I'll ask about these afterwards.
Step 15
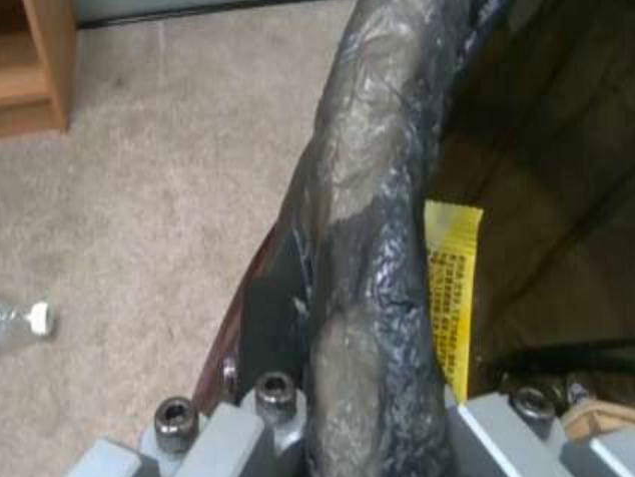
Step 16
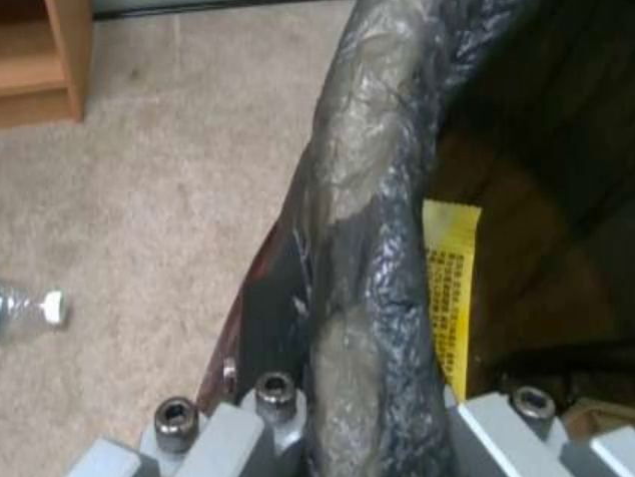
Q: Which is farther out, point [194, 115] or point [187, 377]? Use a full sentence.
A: Comparing point [187, 377] and point [194, 115], the more distant object is point [194, 115].
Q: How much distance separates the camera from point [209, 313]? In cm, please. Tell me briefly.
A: Point [209, 313] appears at a camera distance of 62.2 centimeters.
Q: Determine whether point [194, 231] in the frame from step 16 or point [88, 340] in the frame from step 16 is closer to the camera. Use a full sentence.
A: Comparing point [194, 231] in the frame from step 16 with point [88, 340] in the frame from step 16, the nearer to the camera is point [88, 340] in the frame from step 16.
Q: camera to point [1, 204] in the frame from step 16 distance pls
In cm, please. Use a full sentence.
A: Along the camera's viewing axis, point [1, 204] in the frame from step 16 is 71.3 centimeters out.
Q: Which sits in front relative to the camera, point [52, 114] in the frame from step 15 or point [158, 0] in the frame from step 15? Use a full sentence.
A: Between point [52, 114] in the frame from step 15 and point [158, 0] in the frame from step 15, the one closer to the camera is point [52, 114] in the frame from step 15.
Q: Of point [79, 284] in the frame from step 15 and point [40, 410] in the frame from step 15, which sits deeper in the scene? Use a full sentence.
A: Between point [40, 410] in the frame from step 15 and point [79, 284] in the frame from step 15, the one that lies farther from the camera is point [79, 284] in the frame from step 15.
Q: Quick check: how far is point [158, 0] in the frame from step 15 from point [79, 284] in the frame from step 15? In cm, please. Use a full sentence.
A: Measured point to point, point [158, 0] in the frame from step 15 and point [79, 284] in the frame from step 15 are 62.1 centimeters apart.
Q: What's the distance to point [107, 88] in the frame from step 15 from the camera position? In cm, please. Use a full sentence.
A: Measured from the camera, point [107, 88] in the frame from step 15 is 92.2 centimeters away.
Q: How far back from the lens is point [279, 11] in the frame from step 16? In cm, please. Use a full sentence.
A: Relative to the camera, point [279, 11] in the frame from step 16 sits at a depth of 111.8 centimeters.
